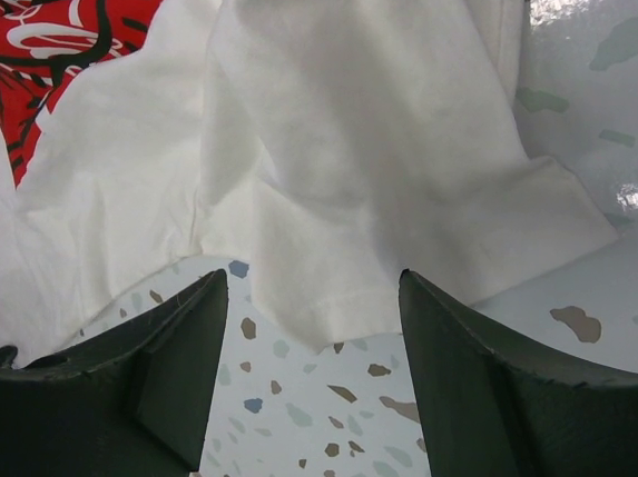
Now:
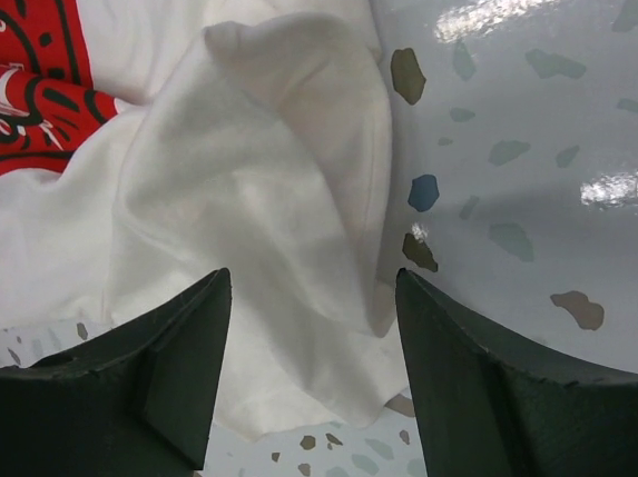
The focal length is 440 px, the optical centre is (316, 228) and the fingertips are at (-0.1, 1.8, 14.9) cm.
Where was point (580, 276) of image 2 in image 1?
[578, 292]
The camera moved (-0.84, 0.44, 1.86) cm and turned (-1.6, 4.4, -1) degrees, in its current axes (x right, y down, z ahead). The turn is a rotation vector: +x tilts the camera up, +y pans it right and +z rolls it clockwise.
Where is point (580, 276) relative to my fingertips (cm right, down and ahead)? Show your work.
Same point in image 1: (578, 292)
Lens distortion: small
Corrected for the turn = (578, 292) rotated by (1.6, -4.4, 1) degrees = (532, 281)
Disparity in x = 532 - 580 = -48 px
Pixels from centre = 532 - 316 = 216 px
Depth = (focal length · move right - pixels from centre · move ahead) / disparity = (440 · (-0.84) - 216 · 1.86) / (-48) = (-369.6 - 401.76) / (-48) = -771.36 / (-48) = 16.1 cm
Right of the camera = (x - centre x) · depth / focal length = (580 - 316) · 16.1 / 440 = 9.7 cm
Down from the camera = (y - centre y) · depth / focal length = (276 - 228) · 16.1 / 440 = 1.8 cm
Offset = (right, down, depth) - fingertips = (9.7, 1.8, 16.1) - (-0.1, 1.8, 14.9) = (9.8, 0.0, 1.2) cm
Between the fingers? no
